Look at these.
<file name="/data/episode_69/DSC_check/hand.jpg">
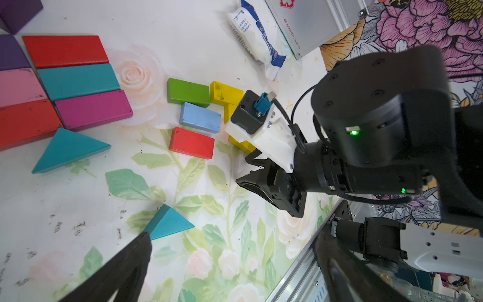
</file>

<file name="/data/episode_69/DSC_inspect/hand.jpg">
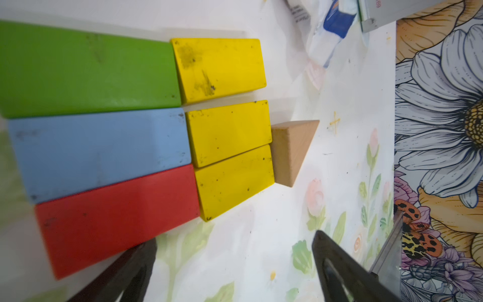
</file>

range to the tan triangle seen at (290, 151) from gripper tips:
6.5 cm
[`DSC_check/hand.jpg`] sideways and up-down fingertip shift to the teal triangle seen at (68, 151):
left 15.2 cm; up 1.4 cm
